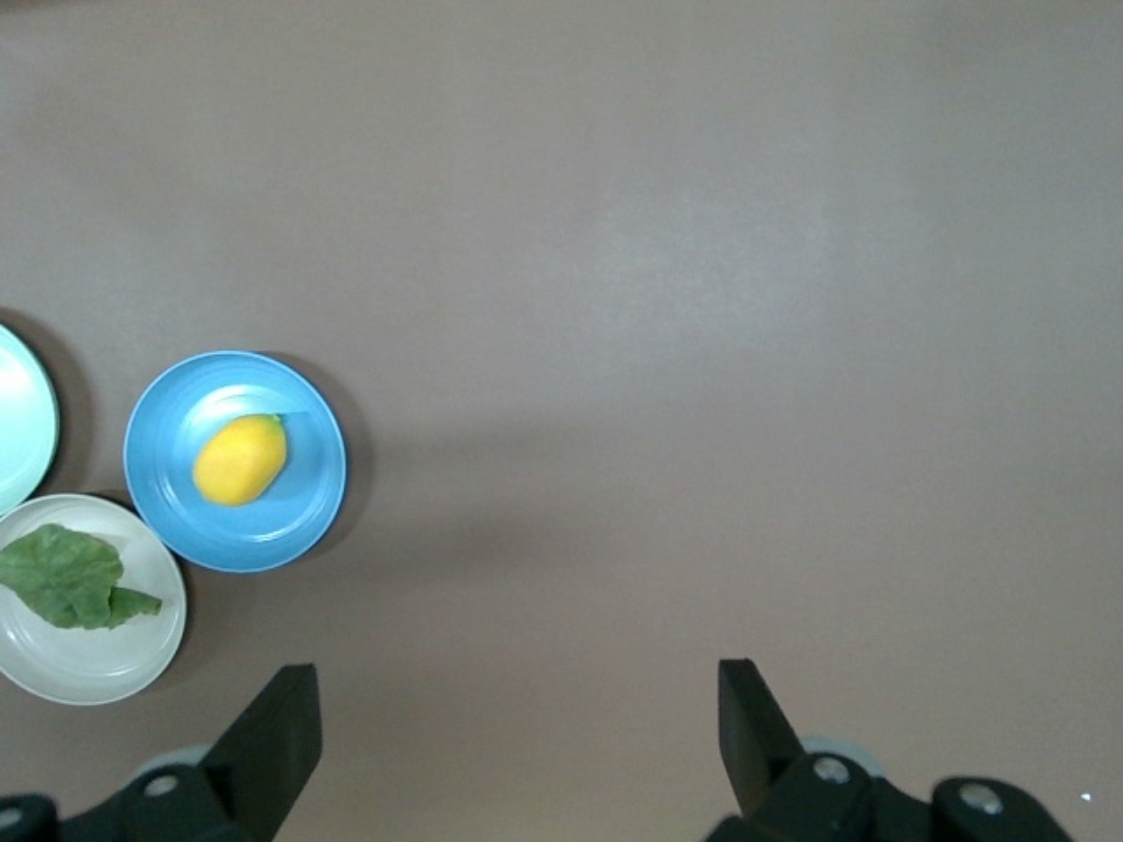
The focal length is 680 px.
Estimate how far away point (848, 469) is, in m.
0.59
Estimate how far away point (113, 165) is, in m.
0.59
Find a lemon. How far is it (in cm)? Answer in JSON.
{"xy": [239, 458], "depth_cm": 54.1}
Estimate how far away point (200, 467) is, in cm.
54.5
